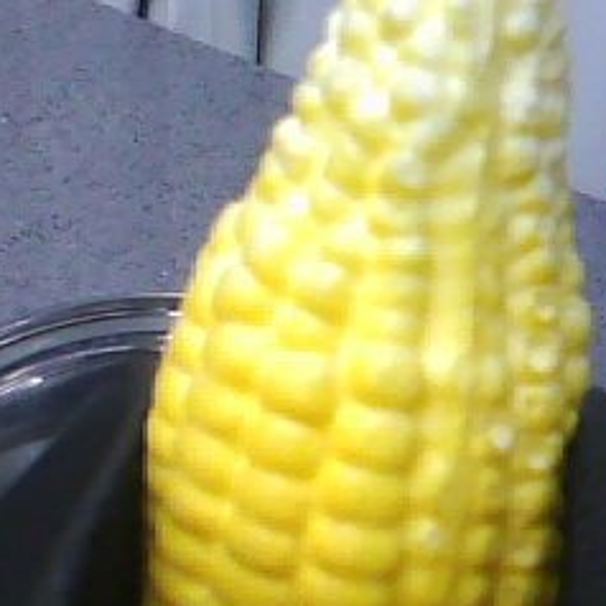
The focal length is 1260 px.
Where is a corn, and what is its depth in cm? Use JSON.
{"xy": [370, 388], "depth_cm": 8.7}
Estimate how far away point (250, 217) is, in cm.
9.9
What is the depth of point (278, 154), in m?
0.100
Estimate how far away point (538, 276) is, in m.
0.099
